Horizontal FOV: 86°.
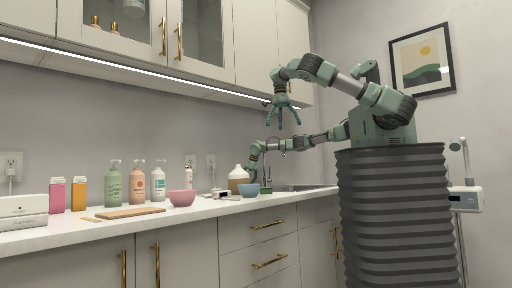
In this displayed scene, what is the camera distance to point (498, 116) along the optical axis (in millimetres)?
1840

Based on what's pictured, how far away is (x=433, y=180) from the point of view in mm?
1068

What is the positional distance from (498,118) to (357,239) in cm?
152.9

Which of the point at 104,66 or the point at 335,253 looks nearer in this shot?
the point at 104,66

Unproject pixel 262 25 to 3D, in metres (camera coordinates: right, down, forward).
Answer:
(0.041, -0.739, 1.714)

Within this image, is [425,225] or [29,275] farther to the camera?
[425,225]

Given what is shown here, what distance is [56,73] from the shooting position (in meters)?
1.177

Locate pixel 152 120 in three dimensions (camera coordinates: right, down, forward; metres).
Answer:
(-0.554, -0.126, 1.471)

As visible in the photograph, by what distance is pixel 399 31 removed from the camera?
7.503 ft

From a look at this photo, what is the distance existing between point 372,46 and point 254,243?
210.3cm

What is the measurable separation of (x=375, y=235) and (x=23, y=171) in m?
1.375

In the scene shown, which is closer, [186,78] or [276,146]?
[186,78]

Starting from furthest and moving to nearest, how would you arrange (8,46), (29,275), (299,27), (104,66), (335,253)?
(299,27) > (335,253) > (104,66) > (8,46) > (29,275)

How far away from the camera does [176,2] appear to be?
1265mm

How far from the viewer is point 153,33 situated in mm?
1164

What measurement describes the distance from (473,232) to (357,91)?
5.420 feet

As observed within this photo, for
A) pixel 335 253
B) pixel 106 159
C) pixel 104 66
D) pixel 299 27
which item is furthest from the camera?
pixel 299 27

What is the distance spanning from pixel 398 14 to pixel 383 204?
1.939m

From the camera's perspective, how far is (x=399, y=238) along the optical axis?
3.435ft

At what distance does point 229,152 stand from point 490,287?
196.0cm

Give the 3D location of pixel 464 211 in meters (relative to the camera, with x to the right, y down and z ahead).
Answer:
(1.162, 0.376, 1.532)

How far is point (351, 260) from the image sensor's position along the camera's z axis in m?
1.156

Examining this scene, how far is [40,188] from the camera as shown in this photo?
1097 millimetres
